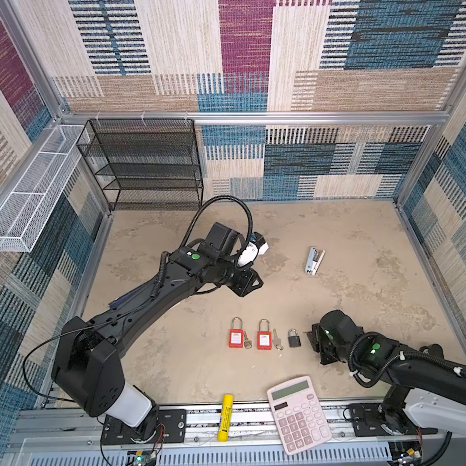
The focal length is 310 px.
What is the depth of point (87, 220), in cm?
112.9
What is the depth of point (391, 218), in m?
1.201
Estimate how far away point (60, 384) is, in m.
0.446
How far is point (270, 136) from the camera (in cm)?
106.3
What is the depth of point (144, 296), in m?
0.499
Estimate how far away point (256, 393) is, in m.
0.786
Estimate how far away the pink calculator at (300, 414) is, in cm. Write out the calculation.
Edges: (278, 422), (322, 407)
Physical span ~ 11.2 cm
Span in pixels = sqrt((322 - 278)**2 + (422 - 407)**2) = 46 px
Depth = focal length * physical span / span in pixels = 310 * 11.2 / 46 = 75.5 cm
